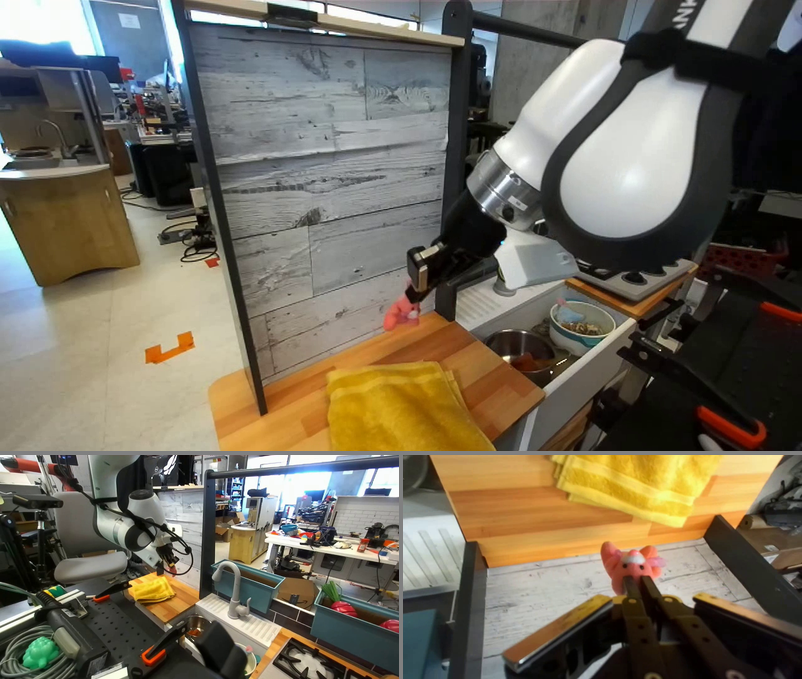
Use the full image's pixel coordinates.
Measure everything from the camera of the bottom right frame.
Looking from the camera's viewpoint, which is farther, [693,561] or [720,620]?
[693,561]

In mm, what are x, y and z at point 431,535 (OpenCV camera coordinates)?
(-178, -33, 240)

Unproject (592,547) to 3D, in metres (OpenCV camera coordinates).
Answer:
(-0.013, -0.028, 0.315)

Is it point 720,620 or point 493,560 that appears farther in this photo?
point 493,560

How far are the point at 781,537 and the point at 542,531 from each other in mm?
1303

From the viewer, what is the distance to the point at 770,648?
0.095 m

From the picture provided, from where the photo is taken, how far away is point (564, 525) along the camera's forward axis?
275mm

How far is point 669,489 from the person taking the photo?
0.241 metres

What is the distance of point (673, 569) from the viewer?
31.9 centimetres

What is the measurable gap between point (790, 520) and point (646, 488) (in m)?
1.263

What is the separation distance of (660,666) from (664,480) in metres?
0.203

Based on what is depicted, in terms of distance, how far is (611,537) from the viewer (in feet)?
1.022

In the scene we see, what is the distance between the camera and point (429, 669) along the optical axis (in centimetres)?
23.0

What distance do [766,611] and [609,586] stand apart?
0.635 ft

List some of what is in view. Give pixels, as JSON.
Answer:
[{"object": "pink plush", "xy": [632, 563]}]

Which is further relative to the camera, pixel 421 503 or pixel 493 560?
pixel 493 560

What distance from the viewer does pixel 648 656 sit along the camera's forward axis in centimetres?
7.6

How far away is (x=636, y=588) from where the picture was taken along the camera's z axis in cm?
14.2
